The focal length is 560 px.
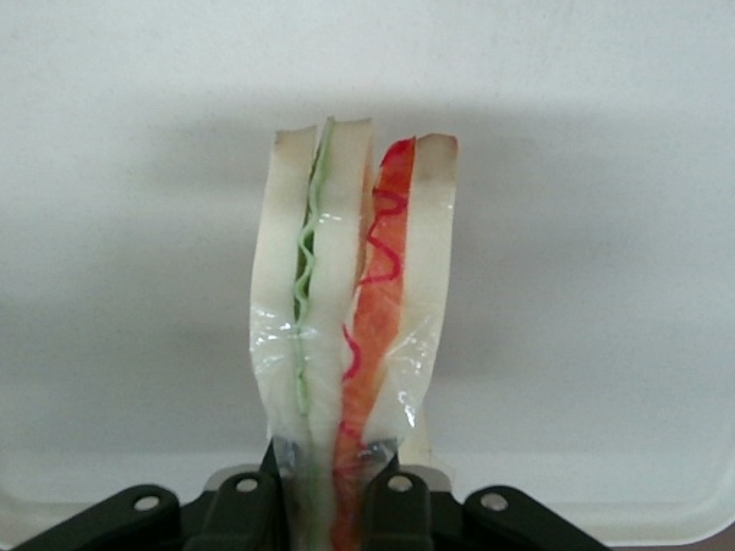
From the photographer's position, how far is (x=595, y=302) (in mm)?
237

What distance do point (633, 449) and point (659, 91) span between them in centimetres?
17.1

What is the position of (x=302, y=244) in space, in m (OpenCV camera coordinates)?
(-0.014, -0.007, 0.123)

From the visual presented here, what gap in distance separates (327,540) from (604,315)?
166 millimetres

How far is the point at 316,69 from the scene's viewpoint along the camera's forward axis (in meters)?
0.191

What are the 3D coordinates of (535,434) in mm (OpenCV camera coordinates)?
(79, 75, 264)

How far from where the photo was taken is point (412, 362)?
0.122m

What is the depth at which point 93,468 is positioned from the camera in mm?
251

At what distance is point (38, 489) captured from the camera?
0.252 meters

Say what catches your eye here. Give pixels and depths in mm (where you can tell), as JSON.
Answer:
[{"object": "cream-beige tray", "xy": [88, 238], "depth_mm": 209}, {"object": "clear-wrapped sandwich", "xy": [348, 297]}]

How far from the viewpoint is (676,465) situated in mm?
280

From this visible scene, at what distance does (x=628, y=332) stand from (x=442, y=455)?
102 millimetres

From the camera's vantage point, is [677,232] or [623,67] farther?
[677,232]

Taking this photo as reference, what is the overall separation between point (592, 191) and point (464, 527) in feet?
0.496

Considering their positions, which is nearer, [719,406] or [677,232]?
[677,232]

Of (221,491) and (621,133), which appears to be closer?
(221,491)

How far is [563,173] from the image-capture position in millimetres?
212

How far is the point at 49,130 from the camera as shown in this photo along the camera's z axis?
19.3 centimetres
